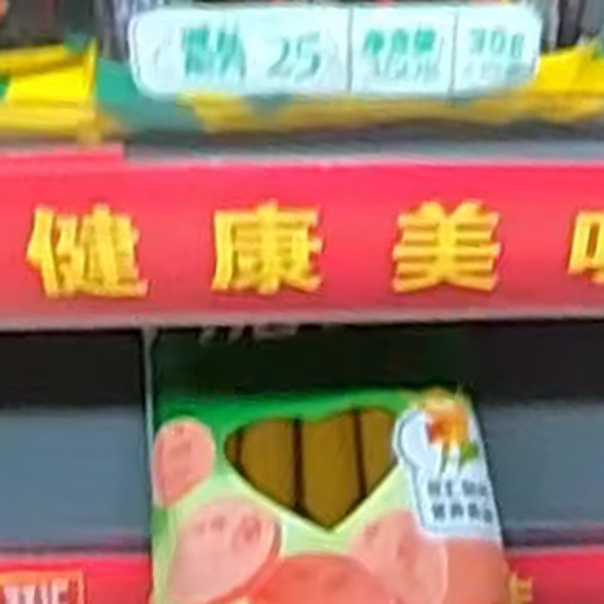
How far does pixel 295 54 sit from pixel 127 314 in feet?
0.253

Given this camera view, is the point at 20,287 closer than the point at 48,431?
Yes

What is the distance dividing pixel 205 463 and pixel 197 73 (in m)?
0.212

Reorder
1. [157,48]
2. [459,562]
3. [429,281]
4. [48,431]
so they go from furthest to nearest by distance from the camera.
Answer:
[48,431]
[459,562]
[429,281]
[157,48]

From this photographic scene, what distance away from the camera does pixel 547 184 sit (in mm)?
318

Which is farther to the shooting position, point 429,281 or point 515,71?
point 429,281

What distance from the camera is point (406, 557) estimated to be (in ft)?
1.508

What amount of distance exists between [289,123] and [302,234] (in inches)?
1.08

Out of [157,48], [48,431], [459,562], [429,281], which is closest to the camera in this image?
[157,48]

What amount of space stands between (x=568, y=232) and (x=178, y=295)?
0.090 metres

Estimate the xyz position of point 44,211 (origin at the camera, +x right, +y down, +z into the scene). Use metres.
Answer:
(-0.056, -0.020, 0.320)

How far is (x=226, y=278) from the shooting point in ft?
1.090

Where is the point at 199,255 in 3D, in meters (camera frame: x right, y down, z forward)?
(-0.023, -0.010, 0.329)

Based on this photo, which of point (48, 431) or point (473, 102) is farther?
point (48, 431)

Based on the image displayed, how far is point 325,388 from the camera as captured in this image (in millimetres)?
513

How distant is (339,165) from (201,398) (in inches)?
8.51

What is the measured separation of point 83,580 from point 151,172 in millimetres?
262

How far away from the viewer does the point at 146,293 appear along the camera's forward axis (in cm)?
33.5

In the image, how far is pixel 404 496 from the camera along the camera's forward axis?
0.474 metres

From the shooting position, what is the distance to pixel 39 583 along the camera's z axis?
0.534 meters

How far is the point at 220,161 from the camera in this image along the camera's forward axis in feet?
1.039

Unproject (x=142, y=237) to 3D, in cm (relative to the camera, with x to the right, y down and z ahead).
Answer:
(-3.6, -1.4, 32.6)

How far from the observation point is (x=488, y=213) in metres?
0.321
